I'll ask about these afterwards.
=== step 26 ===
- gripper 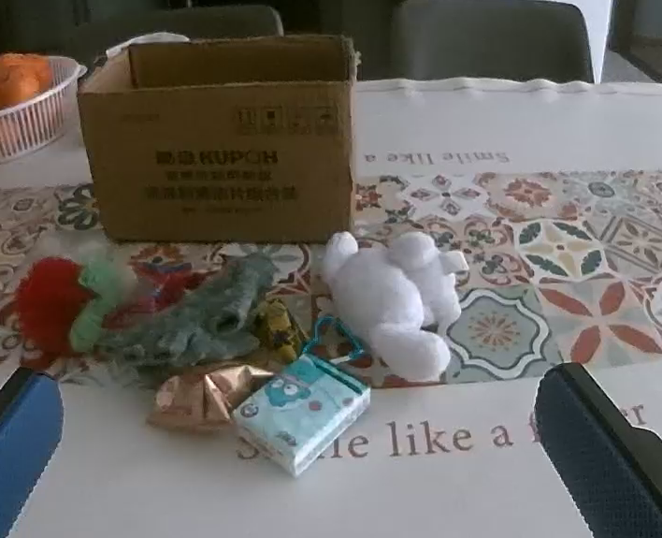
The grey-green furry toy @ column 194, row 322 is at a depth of 0.346 meters.
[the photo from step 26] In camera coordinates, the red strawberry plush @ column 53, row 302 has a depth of 0.385 meters.
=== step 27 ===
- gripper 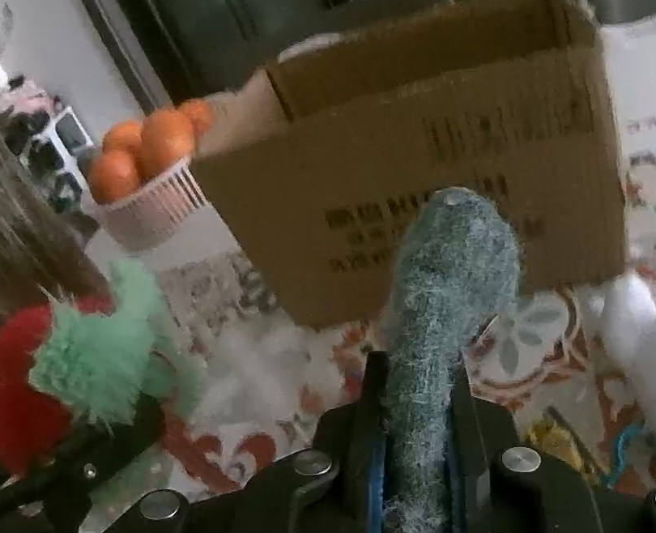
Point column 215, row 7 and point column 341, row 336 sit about 1.532 meters from each other.
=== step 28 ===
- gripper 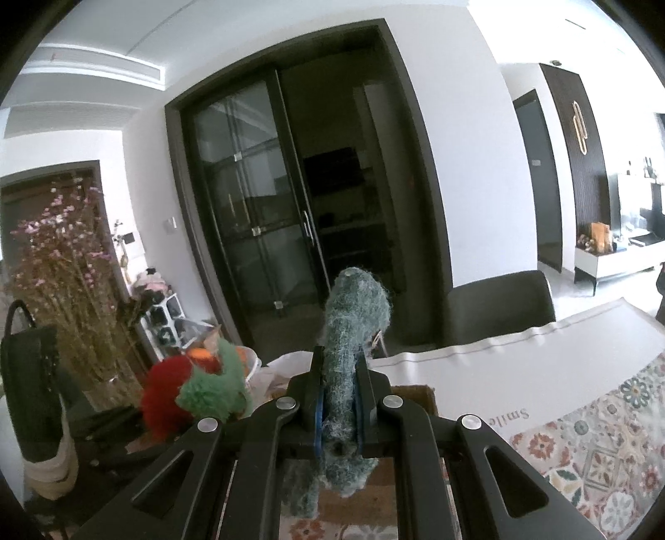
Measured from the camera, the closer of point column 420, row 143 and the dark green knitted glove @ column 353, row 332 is the dark green knitted glove @ column 353, row 332.
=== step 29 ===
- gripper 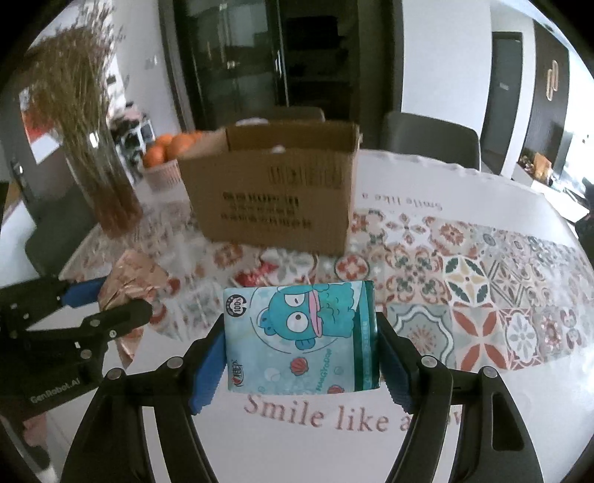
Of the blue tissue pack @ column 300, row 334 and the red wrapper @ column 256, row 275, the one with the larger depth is the red wrapper.
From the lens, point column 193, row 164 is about 0.254 meters away.
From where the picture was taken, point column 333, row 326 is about 0.094 meters away.
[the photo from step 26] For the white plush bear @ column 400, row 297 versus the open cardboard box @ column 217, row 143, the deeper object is the open cardboard box.
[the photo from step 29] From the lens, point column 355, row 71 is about 1.129 meters away.
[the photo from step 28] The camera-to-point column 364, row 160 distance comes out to 1.422 meters.
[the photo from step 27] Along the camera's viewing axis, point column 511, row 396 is 0.254 meters out.
